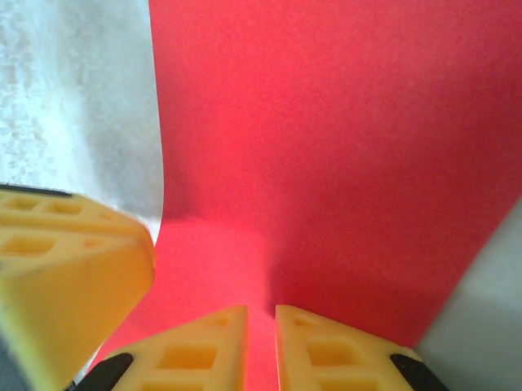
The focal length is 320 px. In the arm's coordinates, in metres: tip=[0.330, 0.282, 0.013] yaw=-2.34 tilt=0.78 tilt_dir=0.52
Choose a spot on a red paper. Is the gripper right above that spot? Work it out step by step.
Red paper: pixel (343, 134)
Going straight down, the gripper lands at: (268, 316)
Error right in the picture ≈ 0.022 m
Error up in the picture ≈ 0.053 m
Picture right, in the arm's axes = (cos(yaw), sin(yaw)) = (cos(-2.34), sin(-2.34)) = (-0.696, -0.718)
Picture up, in the arm's axes = (-sin(yaw), cos(yaw)) = (0.718, -0.696)
Move = error right · picture right + error up · picture up = 0.022 · (-0.696, -0.718) + 0.053 · (0.718, -0.696) = (0.023, -0.053) m
New position = tip + move = (0.330, 0.282) + (0.023, -0.053) = (0.353, 0.229) m
Distance to move = √(0.023² + (-0.053)²) = 0.058 m
Lined up (within 0.02 m)? 0.058 ≥ 0.02, so no
